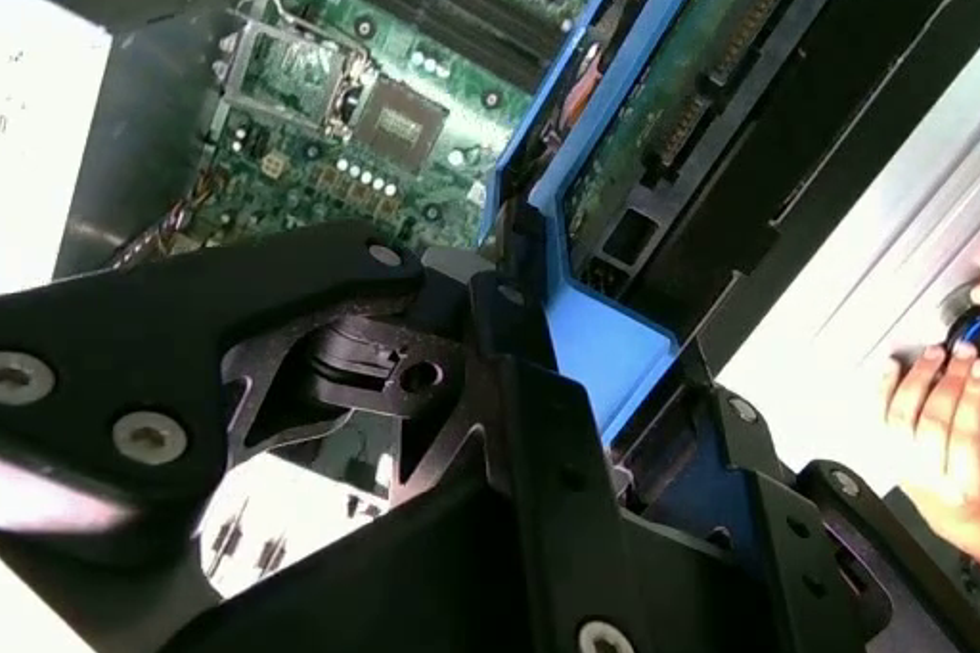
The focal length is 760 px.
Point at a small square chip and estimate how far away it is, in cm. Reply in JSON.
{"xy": [399, 123], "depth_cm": 41.7}
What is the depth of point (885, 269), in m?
0.478
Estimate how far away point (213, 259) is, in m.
0.091
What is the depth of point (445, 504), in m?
0.082
